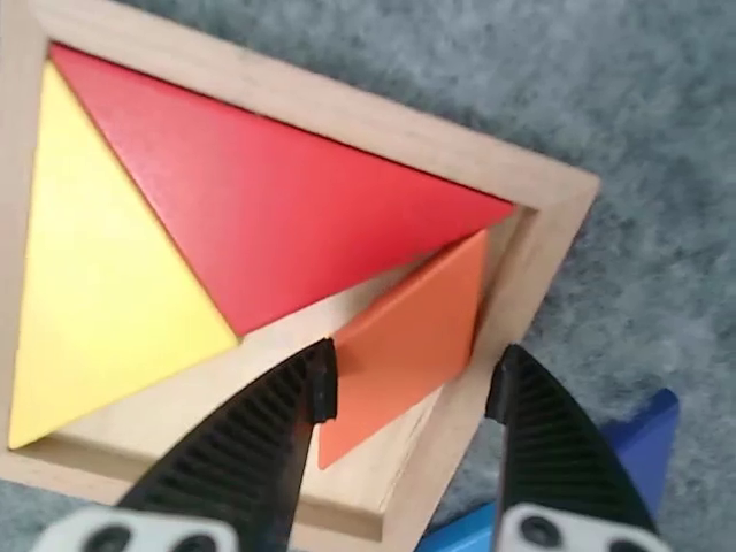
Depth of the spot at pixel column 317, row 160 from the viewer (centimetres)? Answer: 10.9 centimetres
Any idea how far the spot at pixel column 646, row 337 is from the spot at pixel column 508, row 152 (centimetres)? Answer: 6.3 centimetres
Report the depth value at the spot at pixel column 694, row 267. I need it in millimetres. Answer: 125 millimetres
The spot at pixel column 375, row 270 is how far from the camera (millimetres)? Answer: 118 millimetres
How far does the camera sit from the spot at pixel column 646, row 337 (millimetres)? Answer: 132 millimetres
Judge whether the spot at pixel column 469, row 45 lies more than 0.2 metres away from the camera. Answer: no
